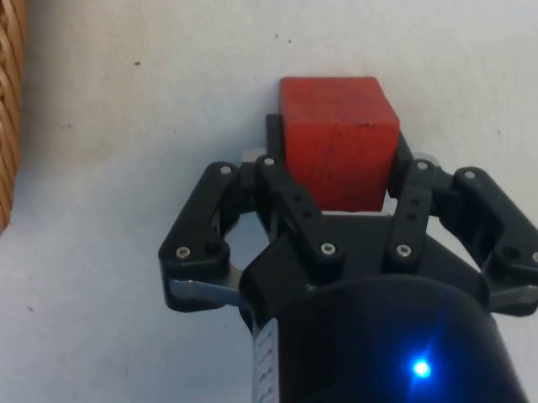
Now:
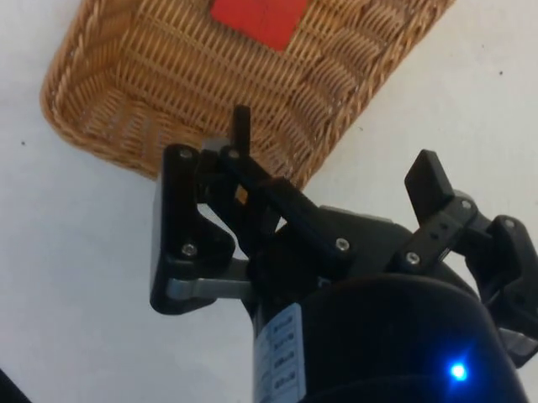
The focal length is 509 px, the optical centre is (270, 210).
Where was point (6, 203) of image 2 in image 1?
out of view
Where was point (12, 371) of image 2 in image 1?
out of view
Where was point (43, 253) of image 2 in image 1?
out of view
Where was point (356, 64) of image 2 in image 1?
out of view
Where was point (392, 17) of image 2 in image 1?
out of view
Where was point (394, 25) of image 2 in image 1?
out of view
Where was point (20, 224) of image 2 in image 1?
out of view
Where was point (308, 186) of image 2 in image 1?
[99, 181]
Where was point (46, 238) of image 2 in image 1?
out of view
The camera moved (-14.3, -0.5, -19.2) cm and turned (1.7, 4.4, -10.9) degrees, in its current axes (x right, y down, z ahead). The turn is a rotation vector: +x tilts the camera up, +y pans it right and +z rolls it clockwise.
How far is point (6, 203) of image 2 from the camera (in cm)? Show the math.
Match in image 1: out of view, so can't triangulate
Depth ~ 45.0 cm
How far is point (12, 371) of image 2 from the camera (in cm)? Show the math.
Match in image 1: out of view, so can't triangulate
Depth ~ 58.7 cm
